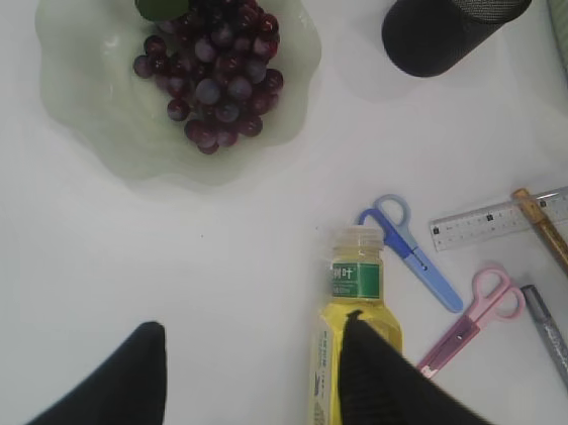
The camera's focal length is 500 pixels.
Turn this picture upside down. Is the grape at pixel <207, 91> then on the right or left of the pink scissors? right
Suppose the bottle at pixel <358, 268> gets towed away from the pink scissors. Which side of the bottle at pixel <358, 268> is at the back, left or right? right
If a printed copy of the photo were rotated by 180 degrees twice, where would the pale wavy plate at pixel <90, 37> be, right or left? left
If I want to set a napkin beside the bottle at pixel <358, 268> on the side facing the grape at pixel <207, 91>, which side of the bottle at pixel <358, 268> is that in the image, left or right? left
